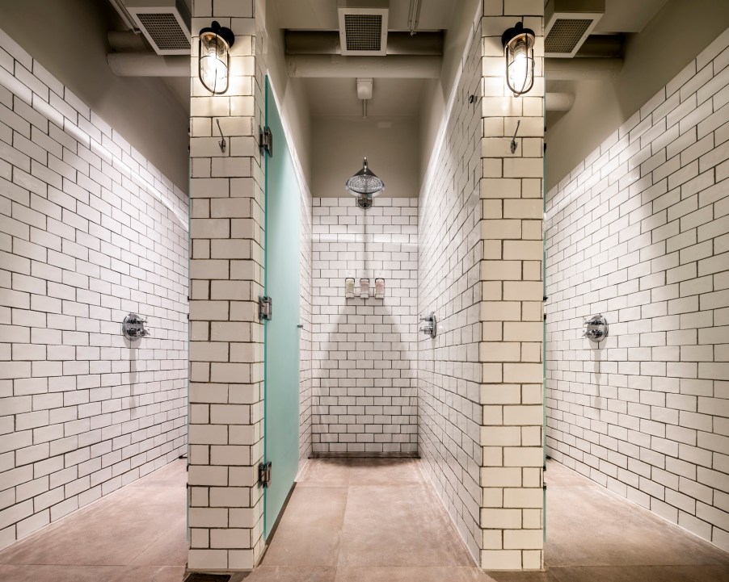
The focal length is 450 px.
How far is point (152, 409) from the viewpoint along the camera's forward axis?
3.79 metres

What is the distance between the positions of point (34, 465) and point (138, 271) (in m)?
1.58

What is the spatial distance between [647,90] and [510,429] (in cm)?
242

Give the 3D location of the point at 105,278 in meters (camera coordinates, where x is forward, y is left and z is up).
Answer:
(3.16, 1.81, 0.08)

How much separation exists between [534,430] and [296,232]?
2.10m

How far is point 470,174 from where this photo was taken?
91.7 inches

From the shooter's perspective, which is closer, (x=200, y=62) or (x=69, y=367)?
(x=200, y=62)

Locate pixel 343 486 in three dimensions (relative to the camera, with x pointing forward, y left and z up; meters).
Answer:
(3.33, 0.16, -1.44)

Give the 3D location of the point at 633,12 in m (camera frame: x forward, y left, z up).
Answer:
(2.85, -1.69, 1.76)

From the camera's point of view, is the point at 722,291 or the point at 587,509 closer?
the point at 722,291

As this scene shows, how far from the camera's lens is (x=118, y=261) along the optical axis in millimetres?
3322

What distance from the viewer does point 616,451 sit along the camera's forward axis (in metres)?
3.24

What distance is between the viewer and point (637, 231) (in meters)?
3.04

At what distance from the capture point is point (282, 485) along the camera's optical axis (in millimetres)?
2764

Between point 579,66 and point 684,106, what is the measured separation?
0.92 meters

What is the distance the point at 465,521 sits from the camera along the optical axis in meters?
2.33

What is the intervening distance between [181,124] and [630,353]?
4.30 metres

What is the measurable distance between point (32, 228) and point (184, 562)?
1935 millimetres

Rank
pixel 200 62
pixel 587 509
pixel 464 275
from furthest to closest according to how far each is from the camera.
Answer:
1. pixel 587 509
2. pixel 464 275
3. pixel 200 62

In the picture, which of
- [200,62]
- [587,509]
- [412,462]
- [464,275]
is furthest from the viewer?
[412,462]

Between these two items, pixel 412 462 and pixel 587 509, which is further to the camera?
pixel 412 462

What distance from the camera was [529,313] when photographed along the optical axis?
81.9 inches

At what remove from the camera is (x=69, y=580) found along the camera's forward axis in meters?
1.96
